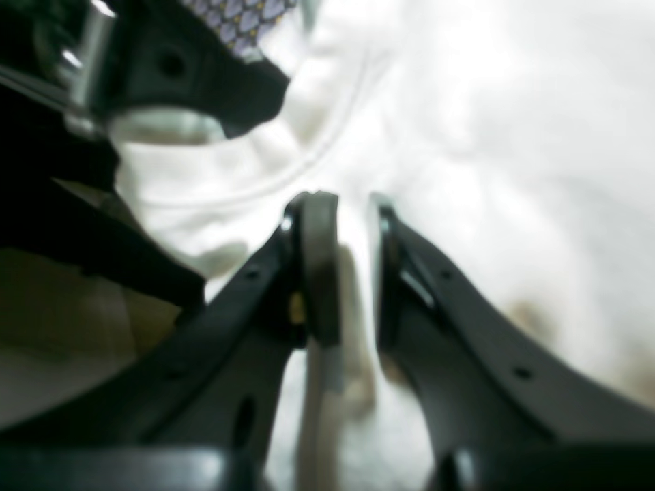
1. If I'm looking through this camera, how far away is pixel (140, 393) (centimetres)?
approx. 5.6 centimetres
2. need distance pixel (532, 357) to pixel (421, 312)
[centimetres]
approx. 2.6 centimetres
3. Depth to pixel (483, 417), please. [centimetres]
approx. 5.9 centimetres
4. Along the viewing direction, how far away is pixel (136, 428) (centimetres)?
approx. 5.0 centimetres
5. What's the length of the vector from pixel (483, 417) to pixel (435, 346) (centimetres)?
approx. 1.9 centimetres
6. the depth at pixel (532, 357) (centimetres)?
approx. 5.9 centimetres
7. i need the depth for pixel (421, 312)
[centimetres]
approx. 8.2 centimetres
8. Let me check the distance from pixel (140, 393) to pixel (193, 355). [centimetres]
approx. 1.0 centimetres
